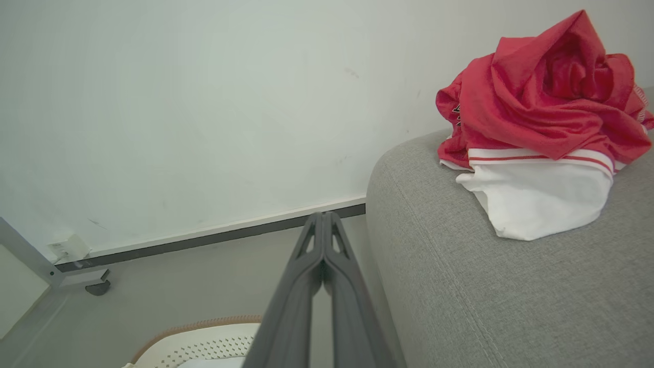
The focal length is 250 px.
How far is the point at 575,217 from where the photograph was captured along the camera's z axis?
0.213m

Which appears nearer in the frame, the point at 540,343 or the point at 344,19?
the point at 540,343

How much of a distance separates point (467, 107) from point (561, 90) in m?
0.093

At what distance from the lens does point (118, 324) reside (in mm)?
672

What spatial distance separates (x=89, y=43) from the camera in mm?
532

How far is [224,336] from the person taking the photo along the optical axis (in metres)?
0.462

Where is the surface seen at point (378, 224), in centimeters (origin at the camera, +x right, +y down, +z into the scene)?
(8.5, 3.2, 40.3)

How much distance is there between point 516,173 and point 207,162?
70.7cm

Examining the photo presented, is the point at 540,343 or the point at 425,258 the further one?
the point at 425,258

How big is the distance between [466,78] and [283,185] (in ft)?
1.853

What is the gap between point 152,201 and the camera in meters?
0.770

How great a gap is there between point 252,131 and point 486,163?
0.564 m

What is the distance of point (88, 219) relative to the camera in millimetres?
795

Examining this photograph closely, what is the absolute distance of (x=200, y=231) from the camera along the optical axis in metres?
0.837

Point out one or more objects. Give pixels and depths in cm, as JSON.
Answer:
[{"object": "clothing", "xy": [541, 112], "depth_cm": 22.0}, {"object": "seat", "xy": [485, 285], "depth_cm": 21.0}]

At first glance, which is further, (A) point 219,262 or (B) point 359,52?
(A) point 219,262

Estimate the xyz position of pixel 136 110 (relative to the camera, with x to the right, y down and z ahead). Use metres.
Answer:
(-0.480, -0.237, 0.619)

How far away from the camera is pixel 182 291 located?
2.389 feet
